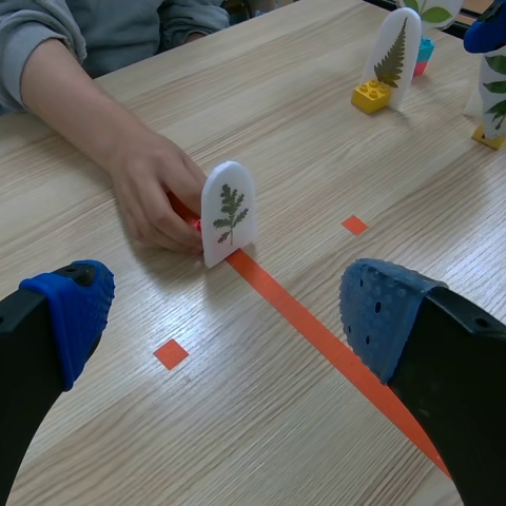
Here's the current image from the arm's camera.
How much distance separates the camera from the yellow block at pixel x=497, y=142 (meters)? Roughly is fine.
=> I'd estimate 0.46 meters.
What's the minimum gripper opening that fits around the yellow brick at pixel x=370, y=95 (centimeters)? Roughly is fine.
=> I'd estimate 4 centimeters.
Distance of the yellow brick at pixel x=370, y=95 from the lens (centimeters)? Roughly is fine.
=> Its depth is about 50 centimeters.
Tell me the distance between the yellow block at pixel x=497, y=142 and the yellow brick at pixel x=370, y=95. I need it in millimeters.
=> Roughly 149 millimeters.
